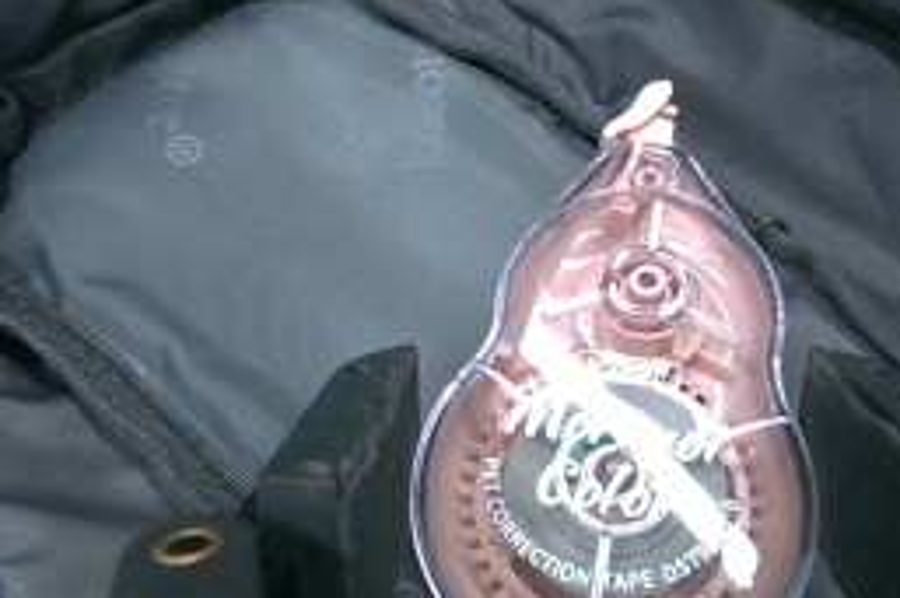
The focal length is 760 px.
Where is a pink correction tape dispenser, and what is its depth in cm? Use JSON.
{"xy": [614, 498], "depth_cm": 8.3}
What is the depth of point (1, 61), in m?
0.130
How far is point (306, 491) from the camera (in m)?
0.068
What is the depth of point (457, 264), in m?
0.137
